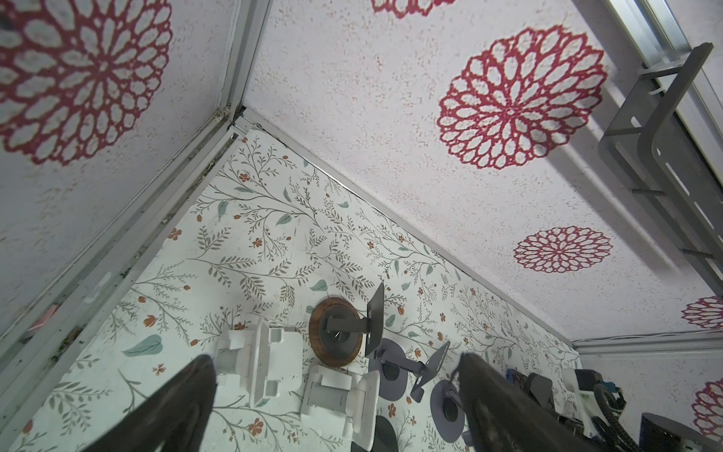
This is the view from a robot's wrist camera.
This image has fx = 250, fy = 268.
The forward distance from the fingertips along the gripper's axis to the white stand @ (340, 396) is 0.113 m.
